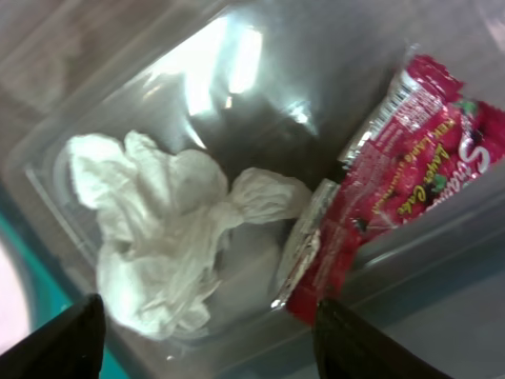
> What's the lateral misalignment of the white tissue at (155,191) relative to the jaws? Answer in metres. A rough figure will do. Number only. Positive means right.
-0.03
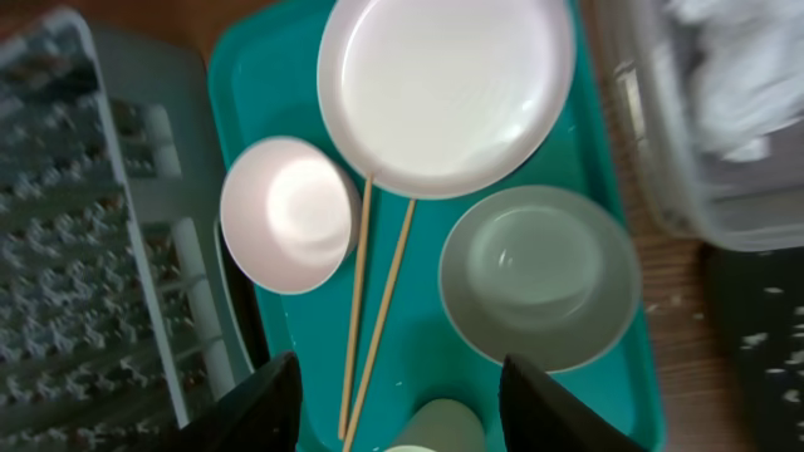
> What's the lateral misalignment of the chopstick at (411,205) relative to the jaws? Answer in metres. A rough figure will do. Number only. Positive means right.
0.01
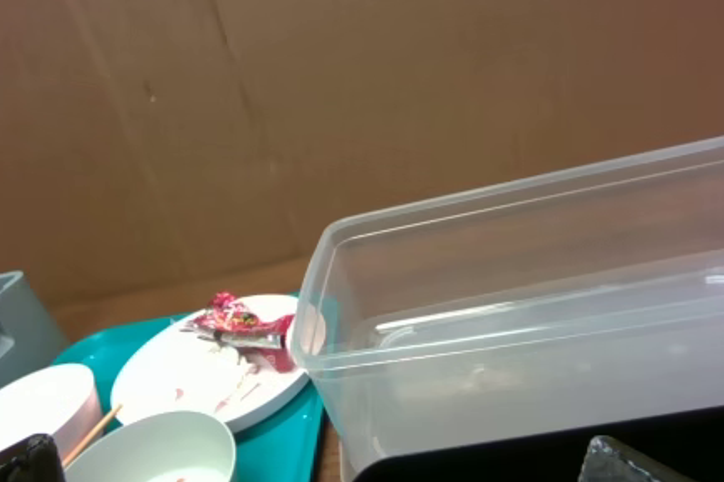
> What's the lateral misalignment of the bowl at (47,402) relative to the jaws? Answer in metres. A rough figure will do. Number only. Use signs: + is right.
-0.23
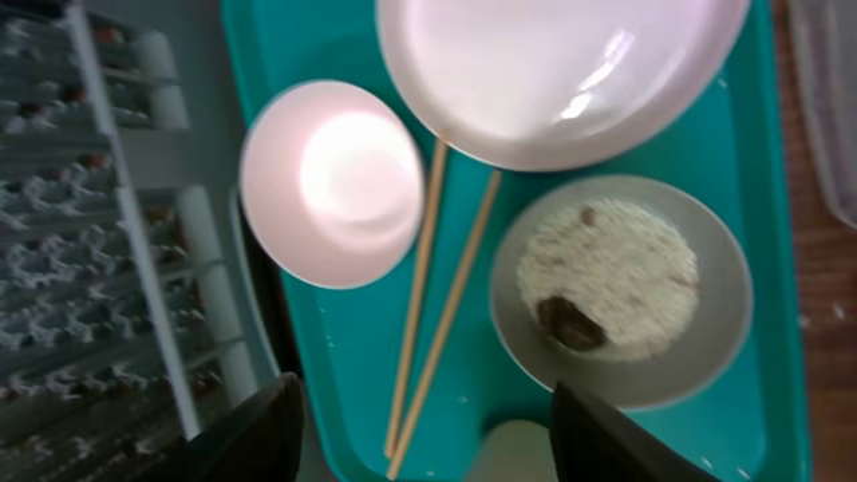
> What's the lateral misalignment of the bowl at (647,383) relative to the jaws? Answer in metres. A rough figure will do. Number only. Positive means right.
0.12
